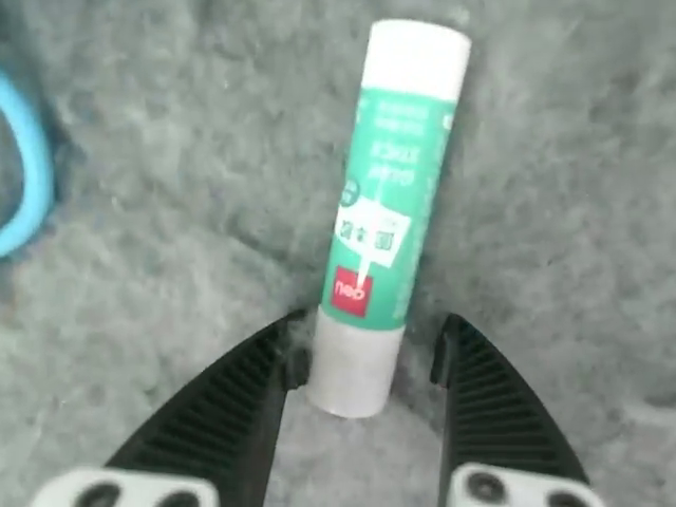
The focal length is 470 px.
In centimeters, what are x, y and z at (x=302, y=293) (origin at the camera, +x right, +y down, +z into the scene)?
(-1.1, 1.0, 11.9)

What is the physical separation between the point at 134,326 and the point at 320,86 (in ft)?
0.24

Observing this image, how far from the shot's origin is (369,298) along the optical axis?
10.5 centimetres

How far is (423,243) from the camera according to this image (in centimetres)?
11.7

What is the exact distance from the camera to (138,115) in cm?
10.7

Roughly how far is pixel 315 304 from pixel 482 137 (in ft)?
0.19

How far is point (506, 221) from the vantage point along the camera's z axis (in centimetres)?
11.7

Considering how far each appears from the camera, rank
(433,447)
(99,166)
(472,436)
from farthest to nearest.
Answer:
(433,447)
(99,166)
(472,436)

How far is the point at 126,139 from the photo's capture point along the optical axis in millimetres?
108

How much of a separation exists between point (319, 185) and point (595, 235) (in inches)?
2.74

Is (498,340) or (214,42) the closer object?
(214,42)

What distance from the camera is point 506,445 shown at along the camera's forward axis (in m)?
0.09

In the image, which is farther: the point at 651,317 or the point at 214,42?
the point at 651,317

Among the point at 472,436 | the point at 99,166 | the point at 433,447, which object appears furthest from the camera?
the point at 433,447

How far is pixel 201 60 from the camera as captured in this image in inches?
4.12

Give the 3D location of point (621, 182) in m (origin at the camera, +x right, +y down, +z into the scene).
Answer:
(0.066, -0.017, 0.116)

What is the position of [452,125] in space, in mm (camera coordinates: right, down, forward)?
(24, -30, 111)

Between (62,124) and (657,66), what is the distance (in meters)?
0.14

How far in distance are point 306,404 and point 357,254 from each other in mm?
48

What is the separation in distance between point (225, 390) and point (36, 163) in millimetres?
64

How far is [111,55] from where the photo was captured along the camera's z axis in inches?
4.08

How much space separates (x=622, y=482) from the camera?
13.7 centimetres

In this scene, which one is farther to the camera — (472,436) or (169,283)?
(169,283)
